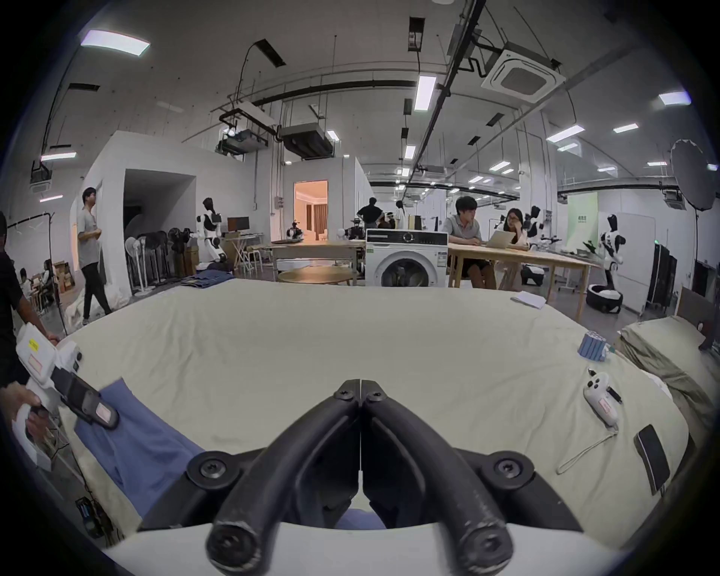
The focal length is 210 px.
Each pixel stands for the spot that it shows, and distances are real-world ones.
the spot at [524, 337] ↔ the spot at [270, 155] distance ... 695 cm
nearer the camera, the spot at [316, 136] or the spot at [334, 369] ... The spot at [334, 369]
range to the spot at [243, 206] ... 533 cm
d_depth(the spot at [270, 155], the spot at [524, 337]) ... 467 cm
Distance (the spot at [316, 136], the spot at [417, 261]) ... 497 cm
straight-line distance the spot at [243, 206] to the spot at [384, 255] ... 569 cm
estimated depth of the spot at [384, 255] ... 147 cm
